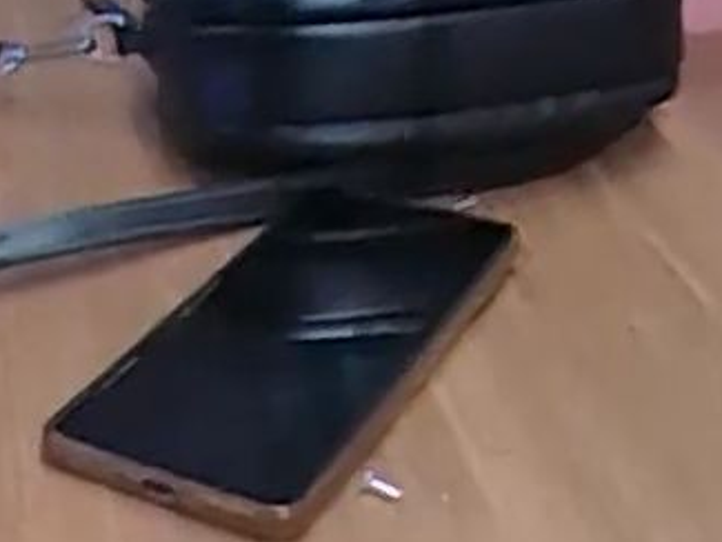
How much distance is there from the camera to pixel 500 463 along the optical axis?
39.1 cm

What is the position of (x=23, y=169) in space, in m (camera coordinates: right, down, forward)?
(-0.127, -0.038, 0.549)

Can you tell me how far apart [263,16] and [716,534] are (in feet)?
0.745

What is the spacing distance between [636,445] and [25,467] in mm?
162

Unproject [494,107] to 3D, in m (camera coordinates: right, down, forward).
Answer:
(0.046, -0.056, 0.500)

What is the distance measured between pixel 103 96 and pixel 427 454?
0.759ft

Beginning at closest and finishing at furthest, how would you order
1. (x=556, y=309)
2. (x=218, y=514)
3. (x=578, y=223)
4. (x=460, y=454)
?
(x=218, y=514)
(x=460, y=454)
(x=556, y=309)
(x=578, y=223)

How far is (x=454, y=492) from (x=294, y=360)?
0.180 metres

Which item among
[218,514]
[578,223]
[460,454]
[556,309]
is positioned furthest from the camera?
[578,223]

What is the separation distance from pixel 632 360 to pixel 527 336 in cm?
3.2

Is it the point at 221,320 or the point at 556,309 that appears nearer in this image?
the point at 556,309

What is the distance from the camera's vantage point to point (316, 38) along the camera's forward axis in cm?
47.4

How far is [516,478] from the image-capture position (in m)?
0.386

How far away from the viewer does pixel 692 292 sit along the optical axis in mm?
458

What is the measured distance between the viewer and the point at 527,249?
48.2cm

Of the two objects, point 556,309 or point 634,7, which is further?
point 634,7

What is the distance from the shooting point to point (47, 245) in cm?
46.0

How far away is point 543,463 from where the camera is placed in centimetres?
39.0

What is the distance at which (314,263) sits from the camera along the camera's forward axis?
20.36 inches

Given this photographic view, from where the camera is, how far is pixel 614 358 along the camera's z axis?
427 millimetres

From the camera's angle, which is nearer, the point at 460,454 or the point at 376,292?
the point at 460,454

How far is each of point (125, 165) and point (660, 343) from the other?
0.219 meters

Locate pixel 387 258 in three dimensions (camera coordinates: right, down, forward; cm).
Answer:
(1.0, -0.4, 52.7)
